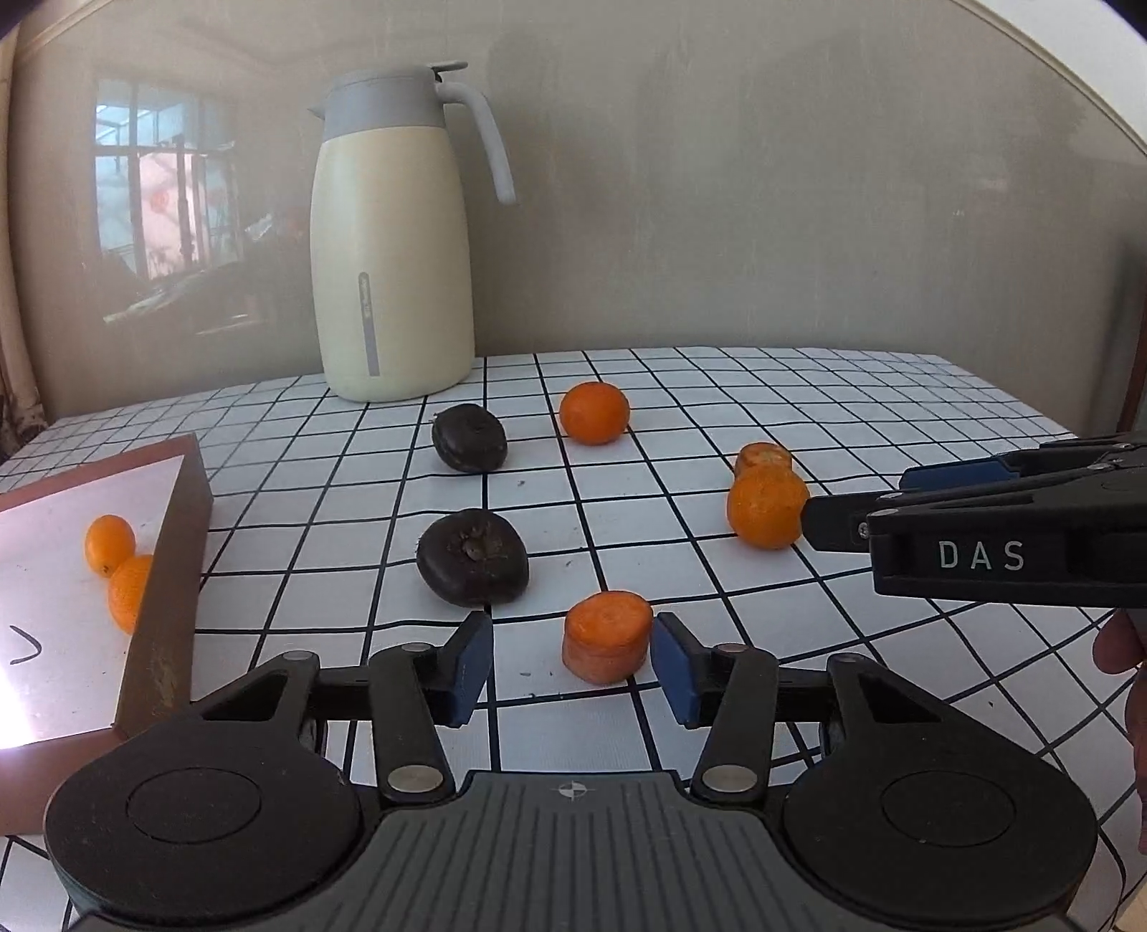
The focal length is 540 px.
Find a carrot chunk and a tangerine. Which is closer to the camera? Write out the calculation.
Carrot chunk: pixel (607, 645), depth ≈ 15.9 cm
Tangerine: pixel (765, 505), depth ≈ 22.1 cm
Depths: 15.9 < 22.1
Closer: carrot chunk
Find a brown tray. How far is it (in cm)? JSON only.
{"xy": [168, 573], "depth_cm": 16.3}
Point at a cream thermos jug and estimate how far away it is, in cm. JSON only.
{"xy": [393, 250], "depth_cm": 34.3}
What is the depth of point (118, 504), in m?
0.231
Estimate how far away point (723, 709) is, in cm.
7.8
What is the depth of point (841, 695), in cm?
7.7
